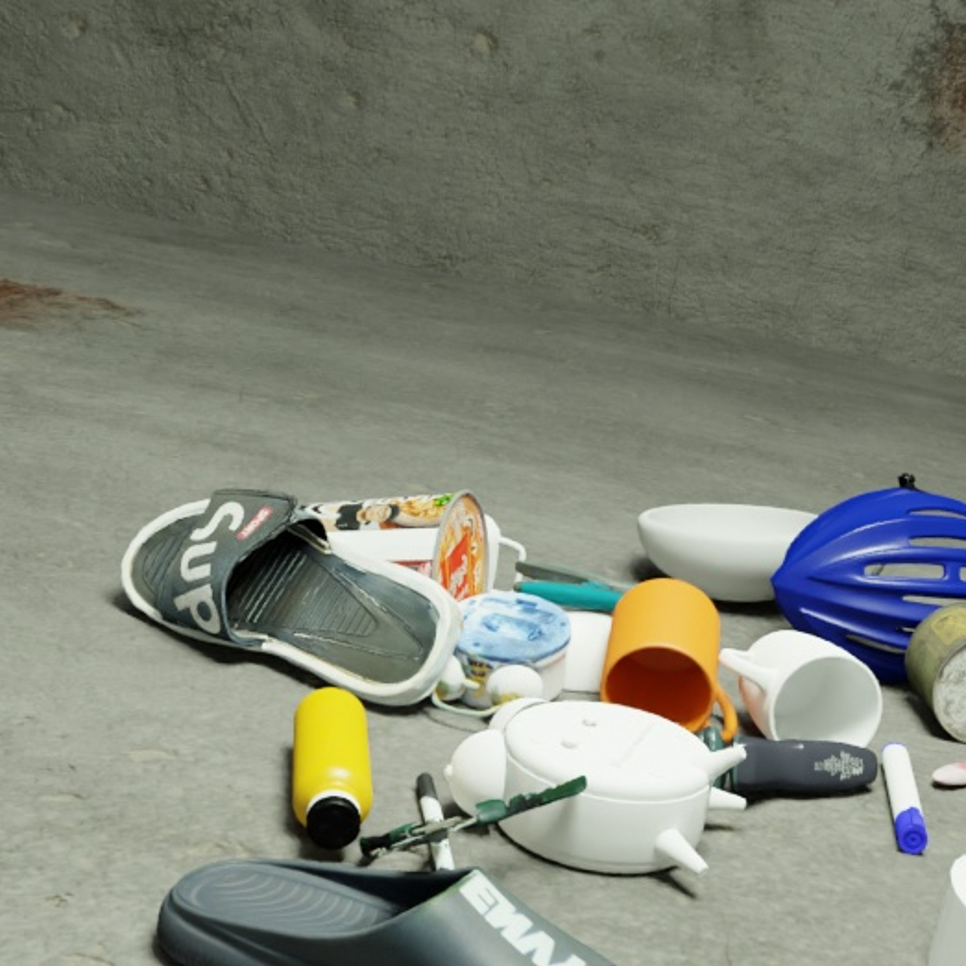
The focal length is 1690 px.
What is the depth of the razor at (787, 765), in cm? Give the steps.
Edge pixels: (719, 776), (877, 776)
Real size across the view ≈ 10.2 cm
Apparent size = 877 − 719 = 158 px
Distance = focal length × real size ÷ apparent size = 1690 × 10.2 ÷ 158 = 109.1 cm
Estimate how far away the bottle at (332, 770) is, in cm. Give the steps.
Edge pixels: (332, 686), (331, 852)
Real size across the view ≈ 9.4 cm
Apparent size = √((332 − 331)² + (852 − 686)²) = 166 px
Distance = focal length × real size ÷ apparent size = 1690 × 9.4 ÷ 166 = 95.7 cm
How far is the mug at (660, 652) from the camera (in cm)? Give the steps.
Edge pixels: (676, 578), (677, 724)
Real size across the view ≈ 10.1 cm
Apparent size = √((677 − 676)² + (724 − 578)²) = 146 px
Distance = focal length × real size ÷ apparent size = 1690 × 10.1 ÷ 146 = 116.9 cm
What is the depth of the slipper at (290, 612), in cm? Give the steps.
Edge pixels: (128, 543), (452, 660)
Real size across the view ≈ 23.0 cm
Apparent size = √((452 − 128)² + (660 − 543)²) = 344 px
Distance = focal length × real size ÷ apparent size = 1690 × 23.0 ÷ 344 = 113.0 cm
